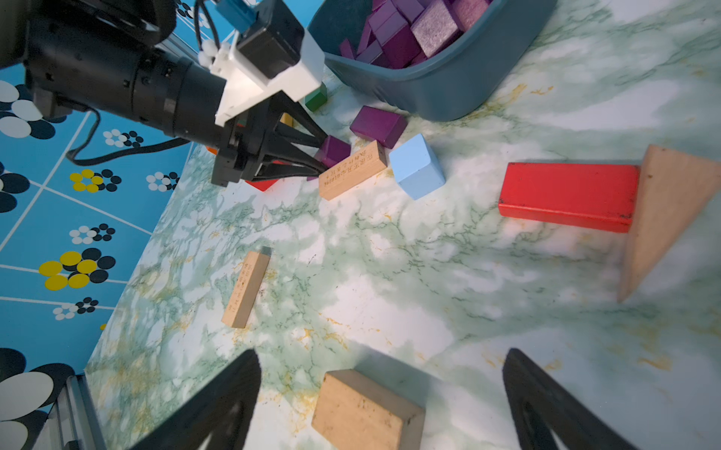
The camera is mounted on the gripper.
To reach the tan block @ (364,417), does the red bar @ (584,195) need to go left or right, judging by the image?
Left
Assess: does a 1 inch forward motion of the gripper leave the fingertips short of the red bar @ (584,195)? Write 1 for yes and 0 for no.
1
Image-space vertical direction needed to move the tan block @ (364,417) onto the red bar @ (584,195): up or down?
Up
